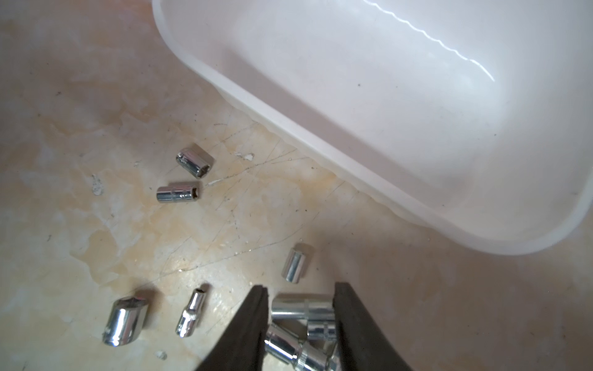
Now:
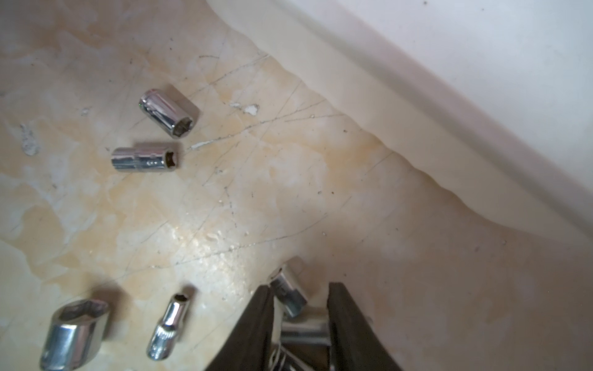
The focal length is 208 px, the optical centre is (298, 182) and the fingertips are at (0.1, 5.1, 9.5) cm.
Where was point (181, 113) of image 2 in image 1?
[202, 161]
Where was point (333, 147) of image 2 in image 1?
[305, 179]
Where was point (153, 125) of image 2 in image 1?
[183, 170]
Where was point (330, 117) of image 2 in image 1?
[302, 159]
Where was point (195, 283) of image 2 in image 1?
[210, 280]
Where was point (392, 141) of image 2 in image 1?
[341, 173]
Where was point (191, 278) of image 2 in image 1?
[207, 277]
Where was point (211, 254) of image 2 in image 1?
[221, 258]
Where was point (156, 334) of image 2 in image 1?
[182, 317]
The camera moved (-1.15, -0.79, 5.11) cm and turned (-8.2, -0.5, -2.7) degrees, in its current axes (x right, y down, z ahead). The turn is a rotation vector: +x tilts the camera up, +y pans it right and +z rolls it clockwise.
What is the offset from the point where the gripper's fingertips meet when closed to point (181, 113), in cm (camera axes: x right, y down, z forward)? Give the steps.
Same point in image 1: (202, 161)
Lens distortion: small
Without the rotation = (202, 161) rotated by (8.2, 0.5, 2.7) degrees = (203, 126)
Parallax in x = 203 - 181 = 22 px
Pixels from centre = 203 - 298 = -95 px
Depth = (focal length * move right - pixels from centre * move ahead) / parallax = (208 * (-1.15) - (-95) * 5.11) / 22 = (-239.2 - (-485.45)) / 22 = 246.25 / 22 = 11.2 cm
Right of the camera ~ -6.3 cm
Down from the camera ~ -3.5 cm
Offset = (right, down, depth) - fingertips = (-6.3, -3.5, 11.2) - (0.1, 5.1, 9.5) = (-6.4, -8.6, 1.7) cm
If I closed now, would that point be between the fingertips? no
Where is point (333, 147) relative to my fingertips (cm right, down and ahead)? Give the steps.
Same point in image 1: (305, 179)
Lens distortion: small
Without the rotation = (305, 179) rotated by (8.2, 0.5, 2.7) degrees = (308, 149)
Parallax in x = 308 - 333 = -25 px
Pixels from centre = 308 - 298 = 10 px
Depth = (focal length * move right - pixels from centre * move ahead) / parallax = (208 * (-1.15) - 10 * 5.11) / (-25) = (-239.2 - 51.1) / (-25) = -290.3 / (-25) = 11.6 cm
Right of the camera ~ 2.0 cm
Down from the camera ~ -1.8 cm
Offset = (right, down, depth) - fingertips = (2.0, -1.8, 11.6) - (0.1, 5.1, 9.5) = (1.9, -6.9, 2.1) cm
If I closed now, would that point be between the fingertips? no
